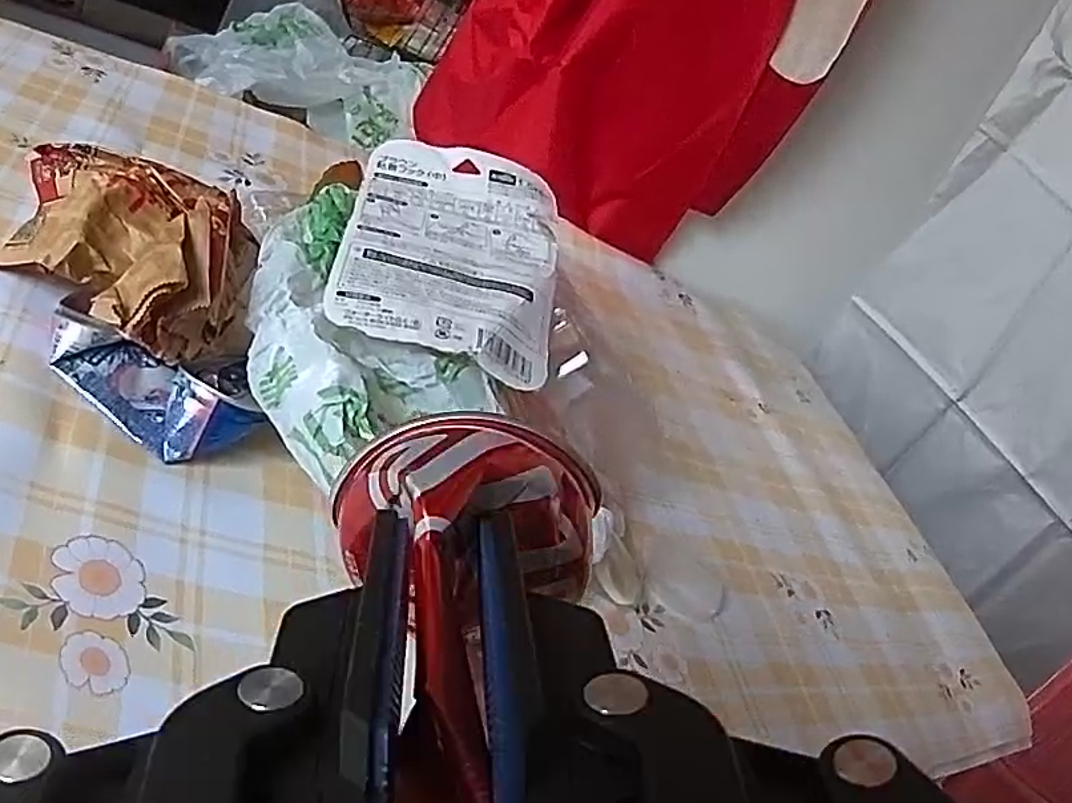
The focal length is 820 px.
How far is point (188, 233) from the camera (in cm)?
36.3
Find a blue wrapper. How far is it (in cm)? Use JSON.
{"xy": [158, 398], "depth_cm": 37.1}
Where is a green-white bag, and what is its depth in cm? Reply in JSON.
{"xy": [338, 358], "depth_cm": 33.3}
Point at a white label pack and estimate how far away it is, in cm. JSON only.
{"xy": [444, 265], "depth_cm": 39.4}
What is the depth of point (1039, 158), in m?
0.792
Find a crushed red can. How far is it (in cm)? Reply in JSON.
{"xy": [464, 477], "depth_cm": 12.4}
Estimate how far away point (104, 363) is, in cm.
37.0
